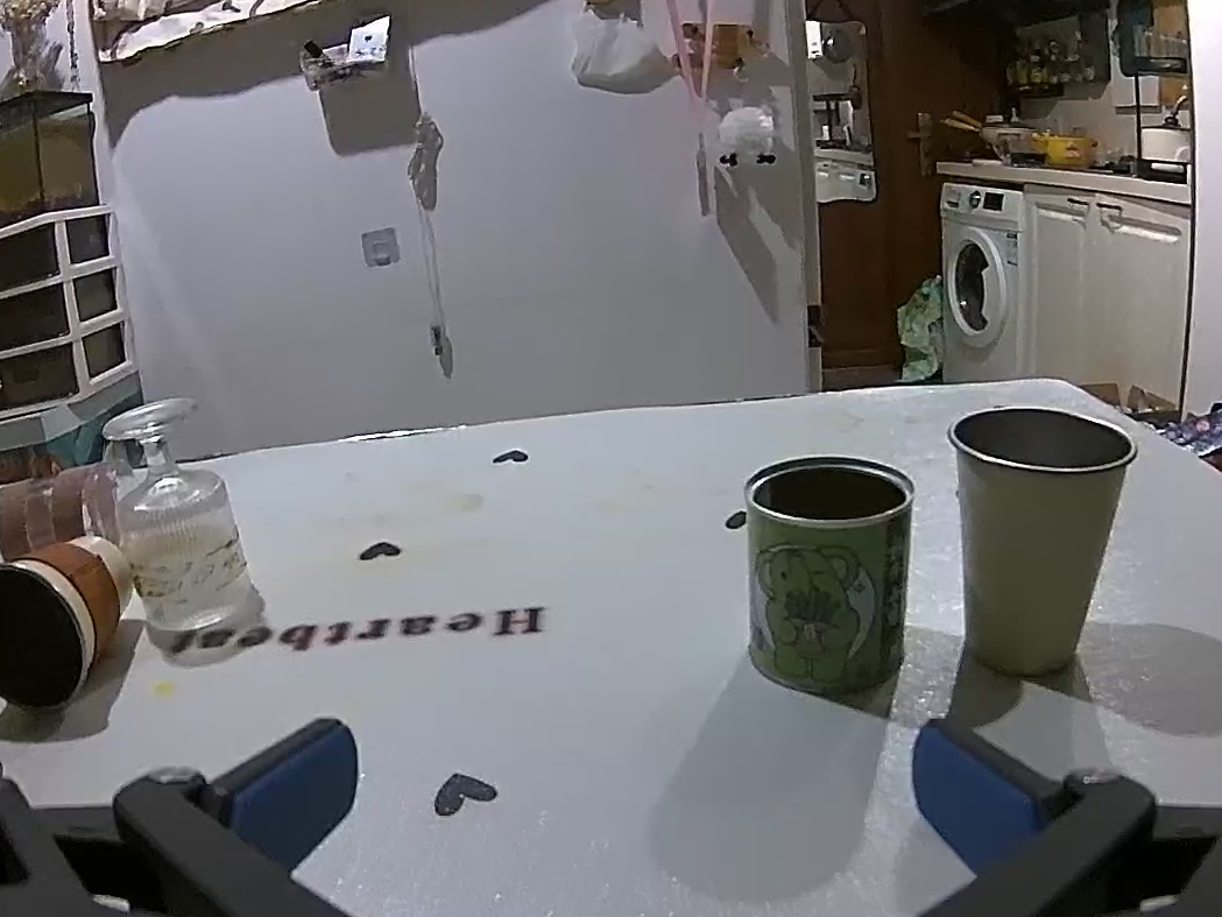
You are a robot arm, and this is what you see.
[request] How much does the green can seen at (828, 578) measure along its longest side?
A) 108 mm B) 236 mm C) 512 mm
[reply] A
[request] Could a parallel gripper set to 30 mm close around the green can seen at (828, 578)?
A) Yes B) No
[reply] B
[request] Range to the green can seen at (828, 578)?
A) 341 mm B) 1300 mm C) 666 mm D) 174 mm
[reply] A
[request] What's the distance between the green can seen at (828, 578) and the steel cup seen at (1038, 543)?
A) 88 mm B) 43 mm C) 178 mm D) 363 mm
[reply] A
